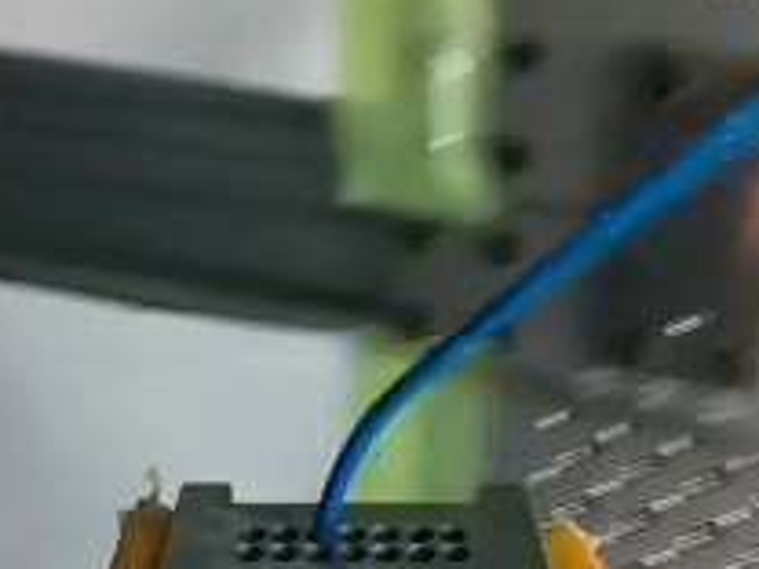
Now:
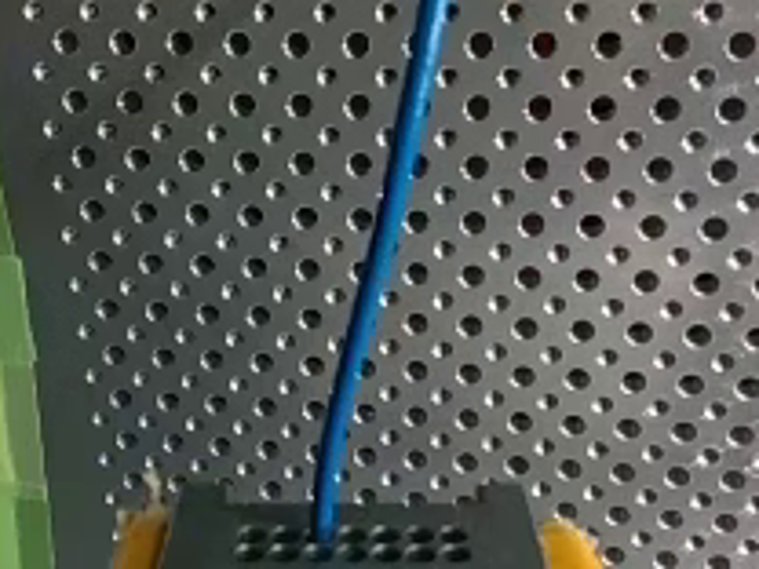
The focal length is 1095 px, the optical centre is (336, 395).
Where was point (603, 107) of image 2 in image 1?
out of view
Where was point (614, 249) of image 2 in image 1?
out of view
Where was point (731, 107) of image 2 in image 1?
out of view
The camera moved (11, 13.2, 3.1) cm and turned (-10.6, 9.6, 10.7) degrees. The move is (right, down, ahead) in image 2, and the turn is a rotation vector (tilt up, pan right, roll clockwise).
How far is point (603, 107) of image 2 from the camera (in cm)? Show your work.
Same point in image 1: out of view, so can't triangulate
Depth ≈ 36.2 cm
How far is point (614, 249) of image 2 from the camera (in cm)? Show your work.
Same point in image 1: out of view, so can't triangulate
Depth ≈ 38.5 cm
